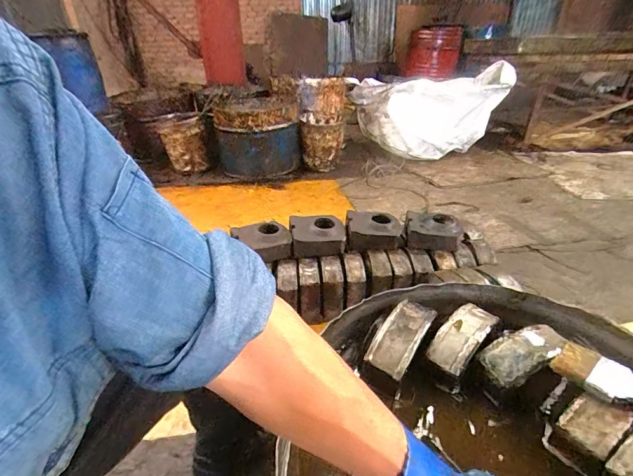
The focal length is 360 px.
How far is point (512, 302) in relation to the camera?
662 millimetres

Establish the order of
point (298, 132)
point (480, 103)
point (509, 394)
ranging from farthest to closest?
1. point (298, 132)
2. point (480, 103)
3. point (509, 394)

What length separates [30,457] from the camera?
22.1 cm

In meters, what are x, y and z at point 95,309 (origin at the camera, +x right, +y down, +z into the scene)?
(-0.136, 0.044, 0.223)

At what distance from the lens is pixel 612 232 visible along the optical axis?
182.3 cm

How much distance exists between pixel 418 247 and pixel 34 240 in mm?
1211

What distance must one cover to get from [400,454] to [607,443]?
30.9cm

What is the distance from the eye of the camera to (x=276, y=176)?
2.54 m

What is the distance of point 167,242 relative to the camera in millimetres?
248

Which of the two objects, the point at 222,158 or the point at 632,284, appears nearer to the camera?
the point at 632,284

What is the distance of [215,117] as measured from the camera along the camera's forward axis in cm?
240.2

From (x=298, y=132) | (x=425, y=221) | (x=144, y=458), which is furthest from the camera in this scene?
(x=298, y=132)

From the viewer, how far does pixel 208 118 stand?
2.48m

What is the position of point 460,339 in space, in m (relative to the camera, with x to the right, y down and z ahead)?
(0.224, 0.158, 0.564)

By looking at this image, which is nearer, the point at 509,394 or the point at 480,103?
the point at 509,394

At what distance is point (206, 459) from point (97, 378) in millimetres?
564

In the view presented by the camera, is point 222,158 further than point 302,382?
Yes

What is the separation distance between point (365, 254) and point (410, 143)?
1.78 m

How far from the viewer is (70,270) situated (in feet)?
0.72

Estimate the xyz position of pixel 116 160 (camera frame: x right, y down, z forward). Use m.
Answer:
(-0.135, -0.052, 0.245)

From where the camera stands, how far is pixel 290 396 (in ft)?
0.95

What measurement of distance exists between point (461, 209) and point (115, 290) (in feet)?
6.86

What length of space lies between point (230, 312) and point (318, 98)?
106.68 inches
